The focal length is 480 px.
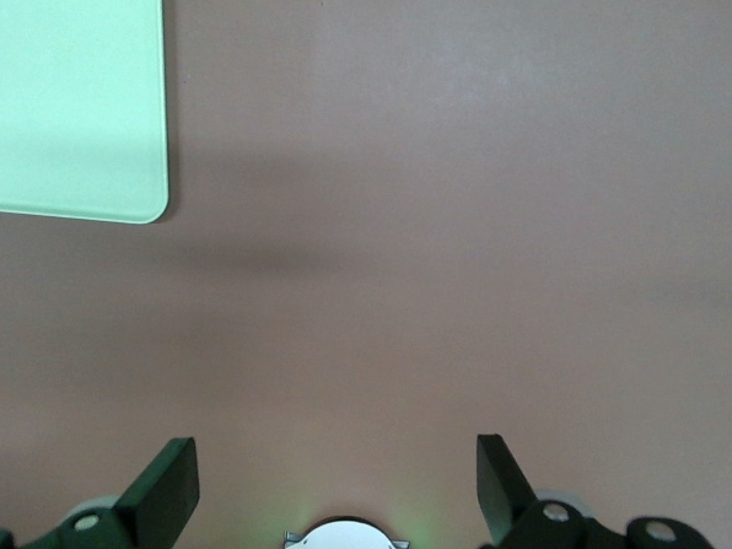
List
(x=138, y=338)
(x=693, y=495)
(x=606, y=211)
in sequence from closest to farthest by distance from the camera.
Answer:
(x=606, y=211) < (x=138, y=338) < (x=693, y=495)

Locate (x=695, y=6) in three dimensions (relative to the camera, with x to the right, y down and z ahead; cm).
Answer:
(33.1, -26.9, 46.8)

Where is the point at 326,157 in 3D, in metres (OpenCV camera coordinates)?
(-0.044, -0.128, 0.520)

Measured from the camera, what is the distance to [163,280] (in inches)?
22.37

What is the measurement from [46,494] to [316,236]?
551mm

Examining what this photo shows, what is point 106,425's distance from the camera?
638mm

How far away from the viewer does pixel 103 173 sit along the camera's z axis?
522 millimetres

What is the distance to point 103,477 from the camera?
0.67 m

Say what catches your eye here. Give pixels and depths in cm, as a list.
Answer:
- tray (64, 96): 49.6 cm

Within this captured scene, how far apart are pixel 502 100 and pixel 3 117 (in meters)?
0.53

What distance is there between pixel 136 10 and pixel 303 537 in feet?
2.31

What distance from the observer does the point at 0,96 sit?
0.49 m

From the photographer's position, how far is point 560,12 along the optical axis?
18.53 inches

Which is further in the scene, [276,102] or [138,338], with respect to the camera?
[138,338]

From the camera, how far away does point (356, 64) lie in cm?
48.8

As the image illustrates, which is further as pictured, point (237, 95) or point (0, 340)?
point (0, 340)

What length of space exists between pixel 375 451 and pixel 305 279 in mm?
264

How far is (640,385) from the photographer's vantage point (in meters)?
0.61
